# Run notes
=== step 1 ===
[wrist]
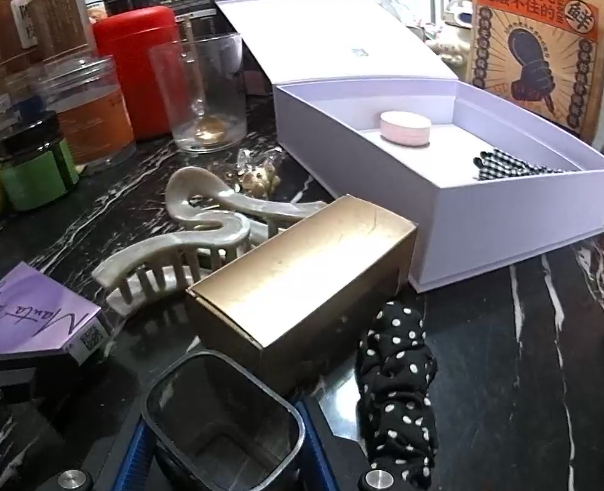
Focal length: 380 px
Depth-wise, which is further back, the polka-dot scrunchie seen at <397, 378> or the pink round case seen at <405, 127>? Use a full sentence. Of the polka-dot scrunchie seen at <397, 378> and the pink round case seen at <405, 127>, the one sitting further away is the pink round case.
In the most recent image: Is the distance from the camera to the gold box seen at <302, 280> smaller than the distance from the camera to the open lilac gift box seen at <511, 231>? yes
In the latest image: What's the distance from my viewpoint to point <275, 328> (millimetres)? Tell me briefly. The scene depth at point <275, 328> is 122 mm.
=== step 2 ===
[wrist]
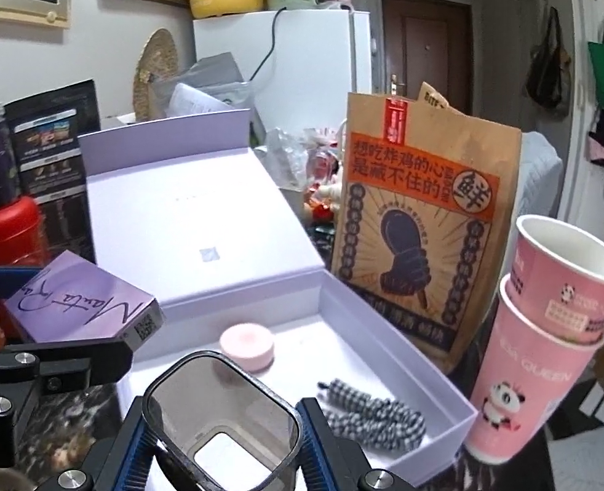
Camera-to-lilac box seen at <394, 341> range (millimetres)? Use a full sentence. From the lens, the lilac box seen at <394, 341> is about 306 mm away.
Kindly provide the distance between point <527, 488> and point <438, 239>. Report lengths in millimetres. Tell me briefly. The Euclidean distance from point <527, 488> to point <438, 239> measures 221 mm.
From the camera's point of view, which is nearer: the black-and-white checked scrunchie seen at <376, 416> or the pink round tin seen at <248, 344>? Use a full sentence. When the black-and-white checked scrunchie seen at <376, 416> and the pink round tin seen at <248, 344> are compared by distance to the camera, the closer is the black-and-white checked scrunchie.
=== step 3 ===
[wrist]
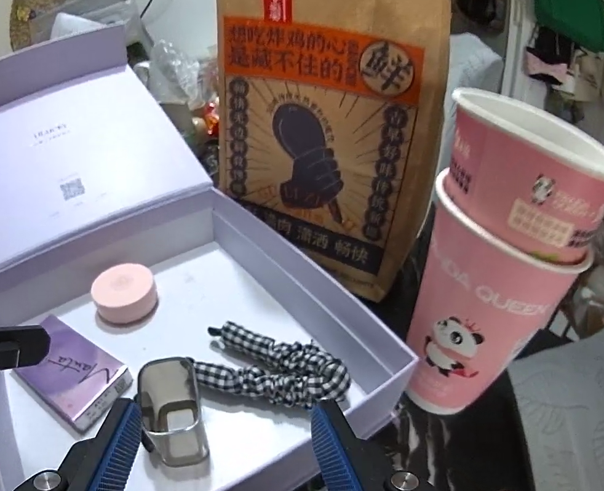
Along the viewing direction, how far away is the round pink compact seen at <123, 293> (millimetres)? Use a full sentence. The estimated depth of the round pink compact seen at <123, 293> from the camera is 251 mm.
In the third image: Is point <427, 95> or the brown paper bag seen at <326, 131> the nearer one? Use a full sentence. Between point <427, 95> and the brown paper bag seen at <326, 131>, the one closer to the camera is point <427, 95>.
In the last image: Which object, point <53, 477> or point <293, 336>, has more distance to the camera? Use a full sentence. Between point <53, 477> and point <293, 336>, the more distant from the lens is point <293, 336>.
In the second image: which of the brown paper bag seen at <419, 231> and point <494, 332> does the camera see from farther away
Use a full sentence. Depth comparison of the brown paper bag seen at <419, 231> and point <494, 332>: the farther is the brown paper bag seen at <419, 231>.
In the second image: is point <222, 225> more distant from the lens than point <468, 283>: yes
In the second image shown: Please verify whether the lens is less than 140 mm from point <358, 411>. no
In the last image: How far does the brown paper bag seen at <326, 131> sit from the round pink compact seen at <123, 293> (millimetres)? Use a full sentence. The 3D distance between the round pink compact seen at <123, 293> and the brown paper bag seen at <326, 131> comes to 184 mm.
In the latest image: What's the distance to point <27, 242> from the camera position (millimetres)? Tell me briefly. The z-distance from the camera to point <27, 242> is 233 mm.
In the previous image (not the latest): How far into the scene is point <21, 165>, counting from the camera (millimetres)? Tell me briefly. Looking through the camera, point <21, 165> is about 381 mm away.
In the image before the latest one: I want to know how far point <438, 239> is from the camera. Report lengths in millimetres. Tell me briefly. From the lens, point <438, 239> is about 312 mm away.
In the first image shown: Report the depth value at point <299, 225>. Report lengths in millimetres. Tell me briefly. Point <299, 225> is at a depth of 172 mm.
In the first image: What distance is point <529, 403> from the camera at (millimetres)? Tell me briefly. Point <529, 403> is at a depth of 136 mm.
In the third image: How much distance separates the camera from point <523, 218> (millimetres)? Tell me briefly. The depth of point <523, 218> is 129 mm.
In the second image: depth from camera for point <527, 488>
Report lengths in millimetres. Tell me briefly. Measured from the camera, point <527, 488> is 218 mm away.
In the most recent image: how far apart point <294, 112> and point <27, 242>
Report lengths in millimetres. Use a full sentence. A straight line from point <294, 112> to point <27, 242> would be 220 mm long.
